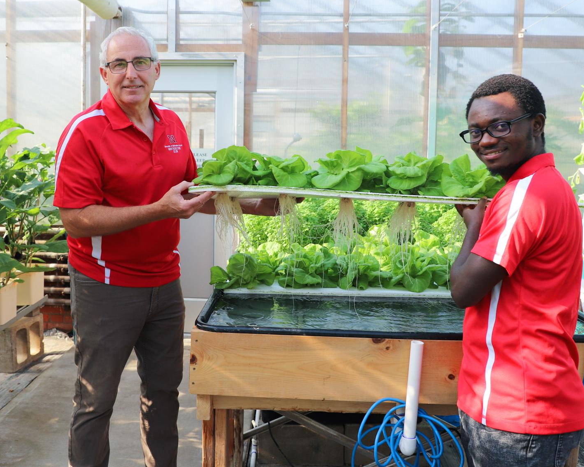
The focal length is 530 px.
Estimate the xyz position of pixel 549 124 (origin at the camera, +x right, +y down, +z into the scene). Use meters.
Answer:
(1.92, -0.81, 3.96)

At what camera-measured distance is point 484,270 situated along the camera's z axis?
4.01ft

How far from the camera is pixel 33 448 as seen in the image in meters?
2.62

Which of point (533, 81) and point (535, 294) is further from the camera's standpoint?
point (533, 81)

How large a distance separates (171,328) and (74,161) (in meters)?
0.72

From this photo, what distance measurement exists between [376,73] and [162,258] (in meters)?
2.67

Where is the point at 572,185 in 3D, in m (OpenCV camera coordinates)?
(2.05, -0.35, 3.88)

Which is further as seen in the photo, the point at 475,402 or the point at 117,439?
the point at 117,439

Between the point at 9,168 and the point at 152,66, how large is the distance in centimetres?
167

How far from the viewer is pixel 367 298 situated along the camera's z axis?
7.24ft

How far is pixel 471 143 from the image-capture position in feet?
4.27

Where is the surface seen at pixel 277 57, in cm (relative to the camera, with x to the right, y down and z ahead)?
(-11, -134, 404)

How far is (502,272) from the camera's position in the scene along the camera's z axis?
1222mm

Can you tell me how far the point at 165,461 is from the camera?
208 centimetres

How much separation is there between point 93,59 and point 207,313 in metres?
3.09

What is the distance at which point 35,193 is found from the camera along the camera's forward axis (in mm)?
3334

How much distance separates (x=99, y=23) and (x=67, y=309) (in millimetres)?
2311

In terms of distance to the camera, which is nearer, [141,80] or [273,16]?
[141,80]

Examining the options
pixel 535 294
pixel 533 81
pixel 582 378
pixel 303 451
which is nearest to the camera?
pixel 535 294

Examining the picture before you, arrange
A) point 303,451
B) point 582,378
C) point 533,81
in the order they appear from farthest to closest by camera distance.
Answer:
point 533,81 > point 303,451 > point 582,378

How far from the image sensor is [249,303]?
210 cm

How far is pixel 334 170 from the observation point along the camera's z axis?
1823mm

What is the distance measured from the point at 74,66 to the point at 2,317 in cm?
210
